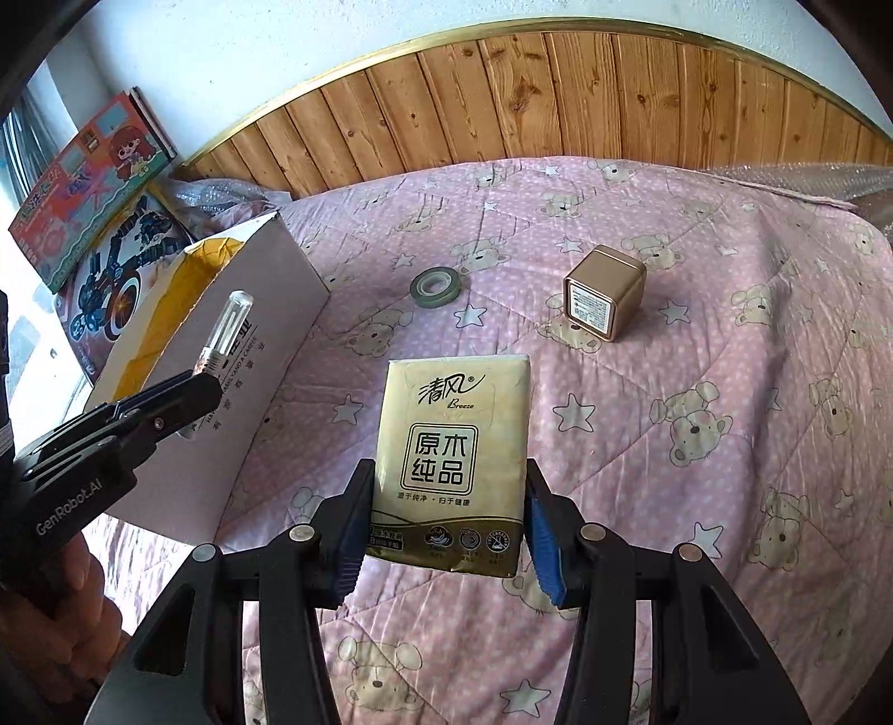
For grasp planning: is the width of the green tape roll less than 11 centimeters?
A: No B: Yes
Answer: B
Toward the gold tissue pack: must the gold square tin at pixel (604, 291) shift left or right in the frame?
A: left B: right
Answer: A
Seen from the camera, does the gold square tin at pixel (604, 291) appear farther or closer than the box at pixel (224, 357)?
A: closer B: farther
Answer: B
